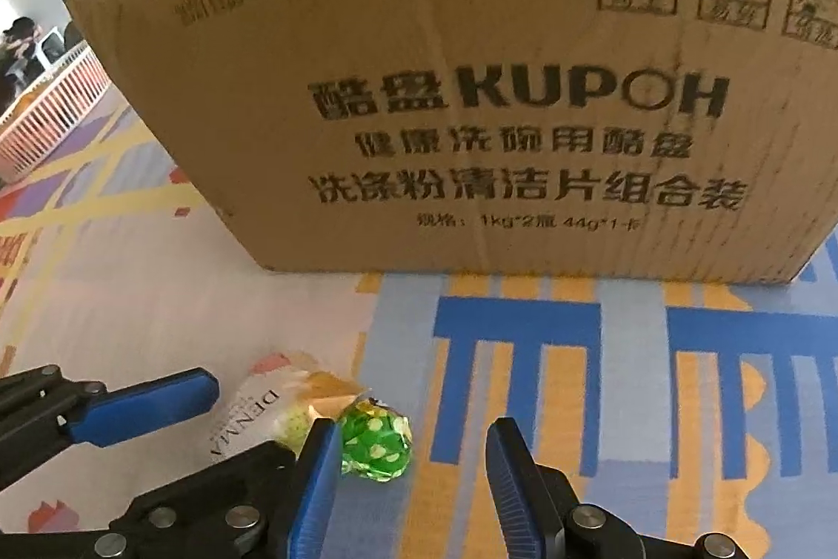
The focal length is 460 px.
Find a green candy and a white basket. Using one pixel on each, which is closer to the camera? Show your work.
Green candy: pixel (375, 451), depth ≈ 13.0 cm
White basket: pixel (50, 113), depth ≈ 39.3 cm
Comparison: 13.0 < 39.3
Closer: green candy
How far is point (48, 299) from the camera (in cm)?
25.5
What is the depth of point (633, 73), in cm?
8.2
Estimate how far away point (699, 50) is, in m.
0.071
